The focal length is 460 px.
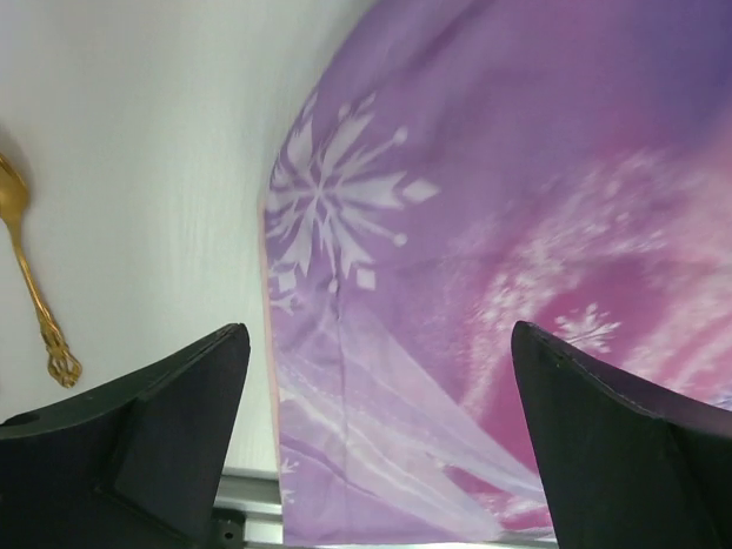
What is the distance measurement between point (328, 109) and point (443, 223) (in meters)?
0.088

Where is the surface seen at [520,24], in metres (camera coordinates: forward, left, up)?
(0.228, -0.078, 0.126)

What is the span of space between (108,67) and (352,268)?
16.5 centimetres

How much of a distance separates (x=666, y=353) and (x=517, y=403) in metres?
0.100

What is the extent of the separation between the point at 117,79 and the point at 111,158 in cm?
4.1

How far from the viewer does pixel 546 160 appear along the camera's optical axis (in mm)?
251

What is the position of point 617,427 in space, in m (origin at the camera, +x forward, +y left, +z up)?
(0.082, -0.046, -0.028)

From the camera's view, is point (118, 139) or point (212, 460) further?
point (118, 139)

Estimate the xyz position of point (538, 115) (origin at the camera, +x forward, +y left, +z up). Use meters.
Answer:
(0.243, -0.092, 0.085)

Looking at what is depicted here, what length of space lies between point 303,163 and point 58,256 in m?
0.157

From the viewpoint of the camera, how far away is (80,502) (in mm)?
69

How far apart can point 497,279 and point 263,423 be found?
182mm

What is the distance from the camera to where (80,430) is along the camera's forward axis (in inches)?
2.72

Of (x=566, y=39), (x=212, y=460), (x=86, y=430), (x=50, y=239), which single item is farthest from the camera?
(x=50, y=239)

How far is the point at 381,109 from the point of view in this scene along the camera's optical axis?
0.242 m

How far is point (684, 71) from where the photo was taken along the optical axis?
0.773 feet

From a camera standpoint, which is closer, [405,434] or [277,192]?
[277,192]

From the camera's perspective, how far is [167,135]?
0.815 ft

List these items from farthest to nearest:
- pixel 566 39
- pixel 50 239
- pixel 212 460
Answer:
pixel 50 239, pixel 566 39, pixel 212 460

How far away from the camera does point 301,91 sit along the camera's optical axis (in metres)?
0.239

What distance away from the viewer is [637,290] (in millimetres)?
275

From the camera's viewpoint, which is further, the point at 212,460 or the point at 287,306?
the point at 287,306

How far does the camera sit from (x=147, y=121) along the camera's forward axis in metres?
0.246
